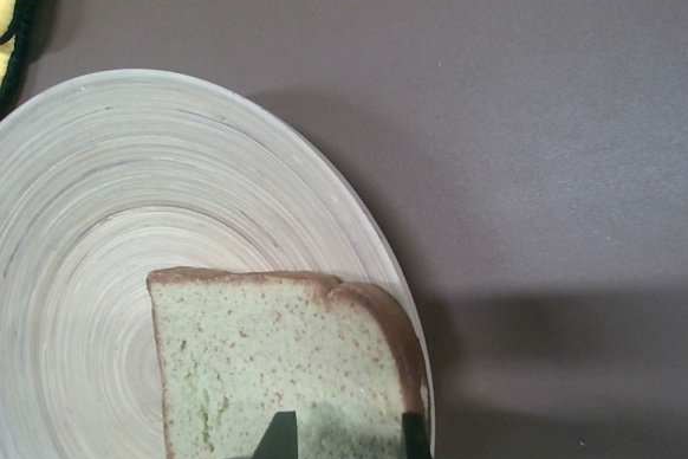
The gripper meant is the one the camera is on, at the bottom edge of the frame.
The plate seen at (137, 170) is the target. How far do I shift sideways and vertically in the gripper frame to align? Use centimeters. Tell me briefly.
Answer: Move 11.0 cm to the left and 10.4 cm up.
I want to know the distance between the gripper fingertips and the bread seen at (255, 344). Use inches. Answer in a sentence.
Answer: Distance from the claw tips to the bread seen at (255, 344) is estimated at 2.3 in.
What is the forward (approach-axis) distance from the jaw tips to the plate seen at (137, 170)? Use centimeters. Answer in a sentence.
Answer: Projected onto the approach axis, the distance from the fingertips to the plate seen at (137, 170) comes to 7.7 cm.
